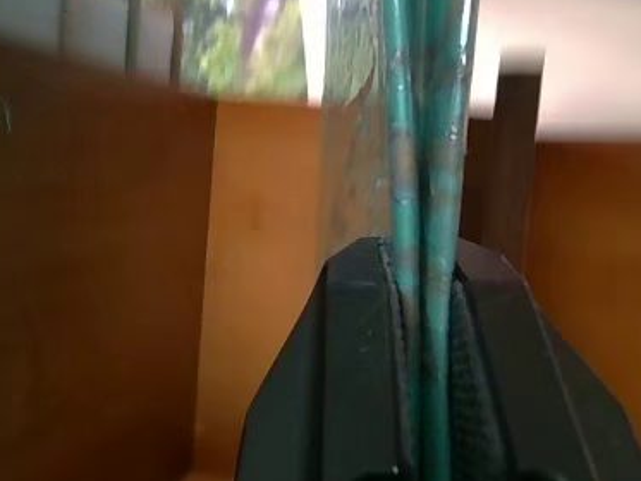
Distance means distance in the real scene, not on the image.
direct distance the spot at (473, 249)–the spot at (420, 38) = 2.6cm
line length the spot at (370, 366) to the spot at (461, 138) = 2.8cm
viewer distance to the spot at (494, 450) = 6.3cm
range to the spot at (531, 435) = 6.2cm
